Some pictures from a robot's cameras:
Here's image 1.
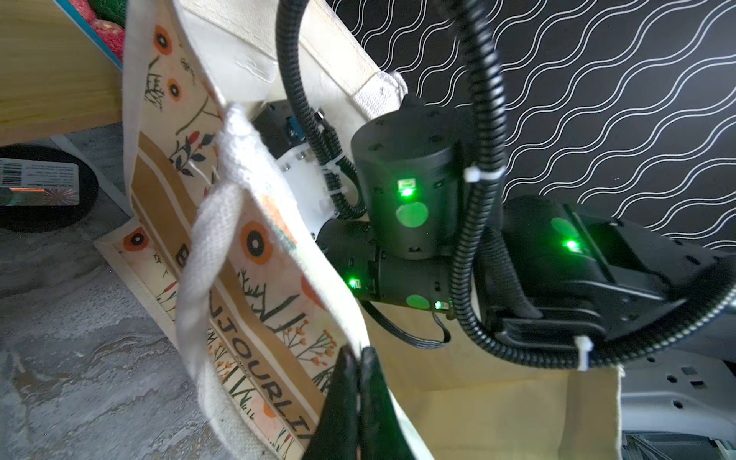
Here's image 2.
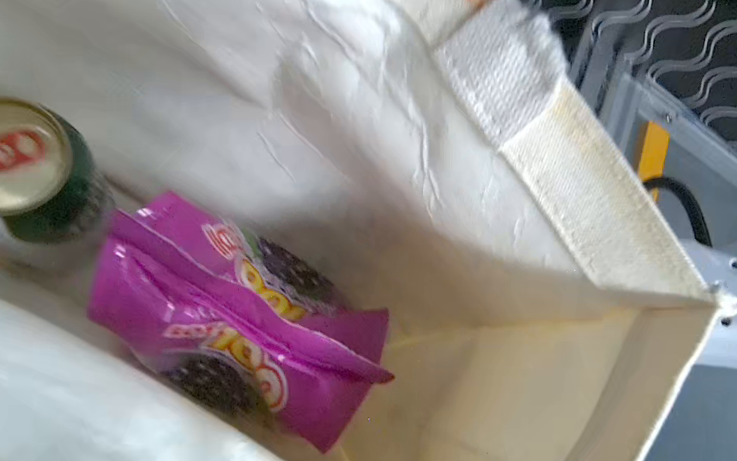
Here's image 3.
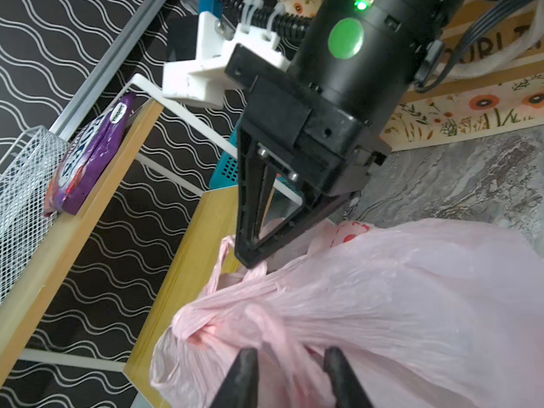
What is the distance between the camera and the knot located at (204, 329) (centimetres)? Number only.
13.6
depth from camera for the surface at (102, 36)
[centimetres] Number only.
58.3
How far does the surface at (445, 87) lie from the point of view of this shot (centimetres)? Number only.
35.4
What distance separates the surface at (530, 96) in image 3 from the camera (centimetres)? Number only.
32.2
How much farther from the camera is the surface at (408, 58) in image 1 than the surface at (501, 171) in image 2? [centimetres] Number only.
29.8
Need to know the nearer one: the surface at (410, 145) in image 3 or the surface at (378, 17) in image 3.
surface at (378, 17) in image 3
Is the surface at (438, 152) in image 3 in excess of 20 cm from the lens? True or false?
True
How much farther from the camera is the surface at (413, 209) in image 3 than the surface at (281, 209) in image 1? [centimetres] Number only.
32.4
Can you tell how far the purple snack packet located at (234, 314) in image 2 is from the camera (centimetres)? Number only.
24.0
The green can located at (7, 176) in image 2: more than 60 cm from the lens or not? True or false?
False
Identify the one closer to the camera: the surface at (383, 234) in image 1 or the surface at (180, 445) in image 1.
surface at (383, 234) in image 1
